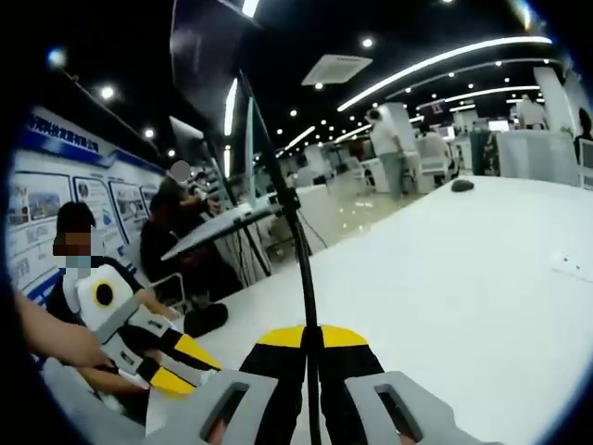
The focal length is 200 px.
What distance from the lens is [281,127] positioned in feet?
14.204

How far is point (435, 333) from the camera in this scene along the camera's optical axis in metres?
0.155

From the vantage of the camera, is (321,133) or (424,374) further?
(321,133)

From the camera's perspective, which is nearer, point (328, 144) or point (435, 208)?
point (435, 208)

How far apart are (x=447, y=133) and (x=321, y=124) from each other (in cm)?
313.4

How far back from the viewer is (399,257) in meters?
0.329

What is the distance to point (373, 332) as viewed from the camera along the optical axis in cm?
19.9

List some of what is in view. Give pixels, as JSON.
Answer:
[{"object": "cable", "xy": [301, 250]}]

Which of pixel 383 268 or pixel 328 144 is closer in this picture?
pixel 383 268

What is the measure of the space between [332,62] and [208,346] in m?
3.306

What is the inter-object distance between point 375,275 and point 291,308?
5.87 inches

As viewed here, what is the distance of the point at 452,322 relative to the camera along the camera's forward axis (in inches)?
6.11

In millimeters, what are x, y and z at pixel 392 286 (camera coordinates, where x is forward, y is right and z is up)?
(266, 133, -84)

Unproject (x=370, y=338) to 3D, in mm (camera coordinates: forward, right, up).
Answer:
(191, 76, -125)

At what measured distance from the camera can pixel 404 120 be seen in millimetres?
3360

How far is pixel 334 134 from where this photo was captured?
464.2cm

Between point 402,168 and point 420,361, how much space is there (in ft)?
12.118

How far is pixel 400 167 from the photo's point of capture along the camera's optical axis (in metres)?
3.160
